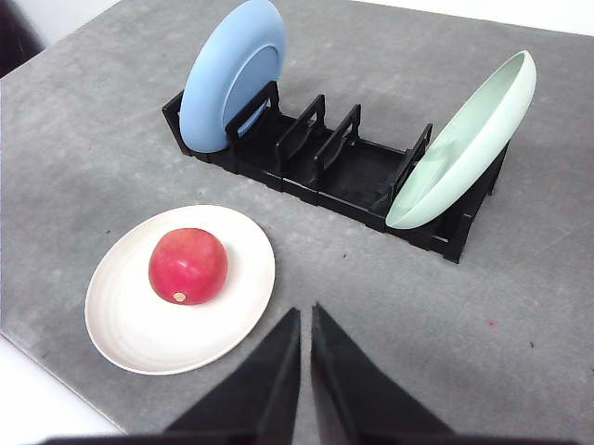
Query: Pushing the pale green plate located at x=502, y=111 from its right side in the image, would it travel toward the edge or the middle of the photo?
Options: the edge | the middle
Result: the middle
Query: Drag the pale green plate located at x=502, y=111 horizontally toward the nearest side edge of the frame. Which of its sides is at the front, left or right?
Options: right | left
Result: right
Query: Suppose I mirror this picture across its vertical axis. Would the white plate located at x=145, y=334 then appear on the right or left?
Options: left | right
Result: right
